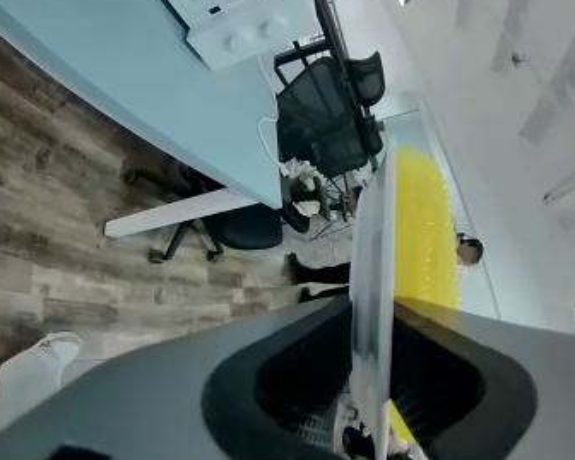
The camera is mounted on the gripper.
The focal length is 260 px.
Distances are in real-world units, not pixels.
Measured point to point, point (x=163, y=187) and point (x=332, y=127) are 0.93 metres apart.
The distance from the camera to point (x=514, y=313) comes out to 2.82 metres.
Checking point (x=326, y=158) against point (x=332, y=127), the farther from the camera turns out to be point (x=326, y=158).
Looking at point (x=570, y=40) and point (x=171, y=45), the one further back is point (x=570, y=40).
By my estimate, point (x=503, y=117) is 3.19 metres from the camera.
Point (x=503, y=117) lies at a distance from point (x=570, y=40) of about 2.27 metres.
